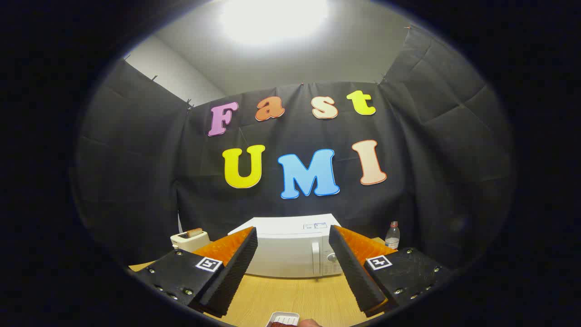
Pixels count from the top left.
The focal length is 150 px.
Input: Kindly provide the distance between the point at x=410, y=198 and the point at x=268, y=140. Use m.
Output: About 0.959 m.
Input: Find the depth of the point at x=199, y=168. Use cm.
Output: About 93.3 cm.
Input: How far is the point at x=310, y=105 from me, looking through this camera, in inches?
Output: About 37.4 in.
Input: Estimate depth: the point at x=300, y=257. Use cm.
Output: About 39.1 cm.
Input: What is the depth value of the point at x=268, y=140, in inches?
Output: About 36.8 in.
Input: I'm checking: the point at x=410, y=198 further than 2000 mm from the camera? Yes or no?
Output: No.
